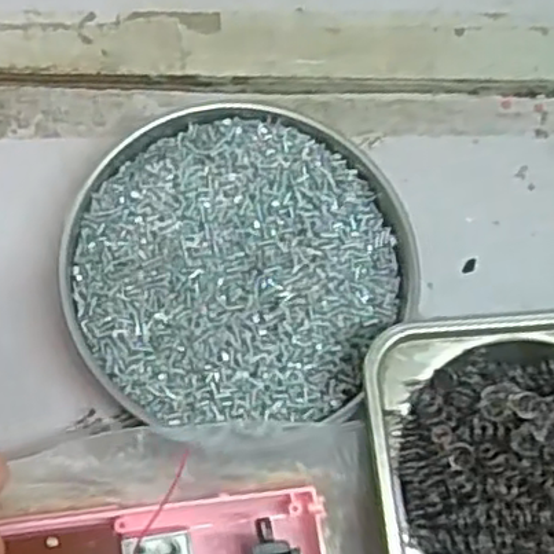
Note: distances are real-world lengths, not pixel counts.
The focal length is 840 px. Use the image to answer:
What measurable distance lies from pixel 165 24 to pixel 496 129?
0.152m

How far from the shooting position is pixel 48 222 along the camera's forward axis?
339 mm

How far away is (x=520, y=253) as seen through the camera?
369 mm

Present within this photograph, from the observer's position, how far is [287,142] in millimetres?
341

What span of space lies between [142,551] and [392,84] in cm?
22.3

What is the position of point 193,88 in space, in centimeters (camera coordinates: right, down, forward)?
(-3.6, -8.1, 36.2)

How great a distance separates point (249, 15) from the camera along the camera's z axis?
0.369 meters

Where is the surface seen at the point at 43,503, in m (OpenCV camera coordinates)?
(-0.080, 0.078, 0.277)

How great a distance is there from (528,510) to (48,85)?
25.1cm

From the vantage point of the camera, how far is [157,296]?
0.321m

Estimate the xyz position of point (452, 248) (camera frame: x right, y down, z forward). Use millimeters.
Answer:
(74, -12, 365)

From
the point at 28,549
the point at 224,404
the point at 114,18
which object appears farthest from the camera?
the point at 114,18

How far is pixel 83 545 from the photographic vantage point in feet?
0.910

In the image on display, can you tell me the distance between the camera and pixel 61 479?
284mm

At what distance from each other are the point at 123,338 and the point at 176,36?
0.448 feet

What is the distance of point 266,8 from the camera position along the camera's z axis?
371 mm

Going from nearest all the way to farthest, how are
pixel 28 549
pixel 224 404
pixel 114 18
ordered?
pixel 28 549, pixel 224 404, pixel 114 18

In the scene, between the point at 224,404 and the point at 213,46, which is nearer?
the point at 224,404

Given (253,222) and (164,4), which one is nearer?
(253,222)

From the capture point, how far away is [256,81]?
1.192ft

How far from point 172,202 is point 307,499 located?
0.123m

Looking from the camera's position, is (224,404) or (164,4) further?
(164,4)

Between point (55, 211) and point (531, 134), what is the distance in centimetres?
20.9
